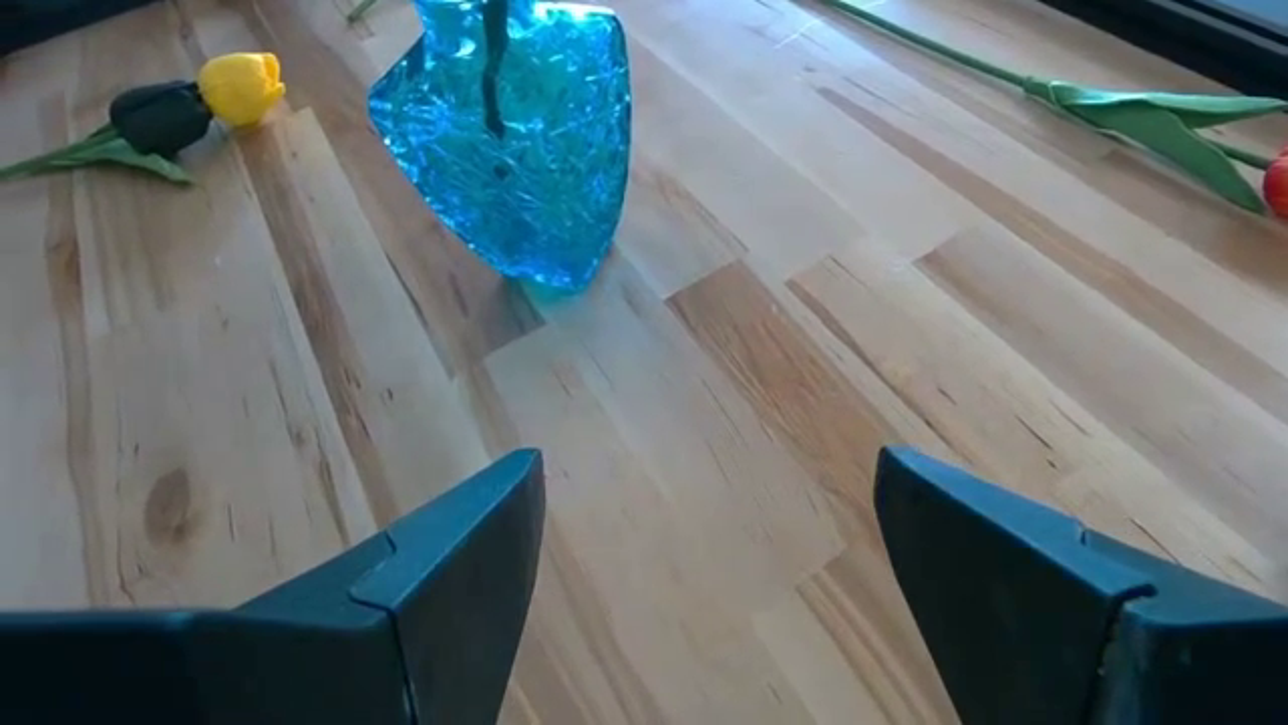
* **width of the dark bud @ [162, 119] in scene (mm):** 44
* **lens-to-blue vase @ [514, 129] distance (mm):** 205
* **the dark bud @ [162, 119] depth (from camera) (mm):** 342
